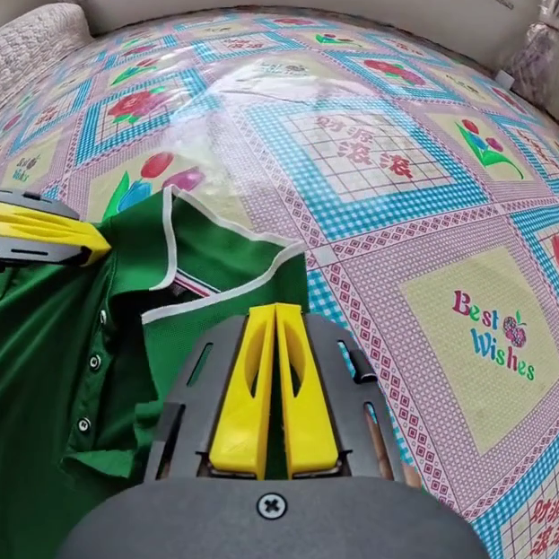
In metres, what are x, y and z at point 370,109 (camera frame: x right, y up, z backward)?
(0.150, 0.293, -0.365)

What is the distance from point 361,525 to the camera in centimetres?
3.4

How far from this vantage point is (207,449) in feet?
0.183

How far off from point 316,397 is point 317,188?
0.827ft

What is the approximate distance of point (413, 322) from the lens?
21.3 centimetres

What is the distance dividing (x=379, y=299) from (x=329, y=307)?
4.9 centimetres

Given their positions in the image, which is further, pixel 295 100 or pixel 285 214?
pixel 295 100

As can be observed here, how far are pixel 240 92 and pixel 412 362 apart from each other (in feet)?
1.572

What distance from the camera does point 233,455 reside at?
55mm

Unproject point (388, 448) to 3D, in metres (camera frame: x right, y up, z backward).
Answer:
(0.030, -0.045, -0.055)

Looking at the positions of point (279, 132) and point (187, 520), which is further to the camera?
point (279, 132)

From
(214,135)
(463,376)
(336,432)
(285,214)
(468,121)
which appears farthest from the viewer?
(468,121)

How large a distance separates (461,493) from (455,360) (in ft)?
0.433

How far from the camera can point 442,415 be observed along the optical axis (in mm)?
175

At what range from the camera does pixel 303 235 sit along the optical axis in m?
0.253

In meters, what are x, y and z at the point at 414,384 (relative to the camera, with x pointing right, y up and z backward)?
(0.119, -0.089, -0.189)

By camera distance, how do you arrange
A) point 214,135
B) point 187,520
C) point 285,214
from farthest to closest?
point 214,135 → point 285,214 → point 187,520

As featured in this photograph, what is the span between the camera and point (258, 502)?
3.9 centimetres

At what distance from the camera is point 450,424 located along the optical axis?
17.1 cm

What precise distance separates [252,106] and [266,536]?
1.529ft

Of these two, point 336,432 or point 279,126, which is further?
point 279,126

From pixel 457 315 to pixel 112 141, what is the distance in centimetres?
54.6

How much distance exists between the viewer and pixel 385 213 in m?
0.265
